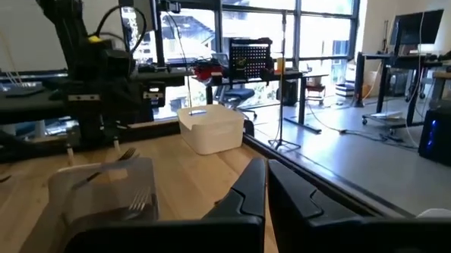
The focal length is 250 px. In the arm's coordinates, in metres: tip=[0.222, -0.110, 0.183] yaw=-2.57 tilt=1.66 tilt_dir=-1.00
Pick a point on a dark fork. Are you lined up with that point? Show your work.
Dark fork: pixel (85, 181)
Where the gripper would land if lowered straight down: below the picture
Offset right in the picture ≈ -0.266 m
Offset up in the picture ≈ 0.244 m
Picture right, in the arm's axes = (cos(yaw), sin(yaw)) = (cos(-2.57), sin(-2.57)) = (-0.841, -0.541)
Picture up, in the arm's axes = (-sin(yaw), cos(yaw)) = (0.541, -0.841)
Move = offset right * picture right + offset up * picture up = -0.266 * (-0.841, -0.541) + 0.244 * (0.541, -0.841) = (0.356, -0.061) m
Target = tip + move = (0.222, -0.110) + (0.356, -0.061) = (0.578, -0.171) m
Length of the move = sqrt(0.356^2 + (-0.061)^2) = 0.361 m
Lined up (within 0.02 m)? 0.361 >= 0.02, so no
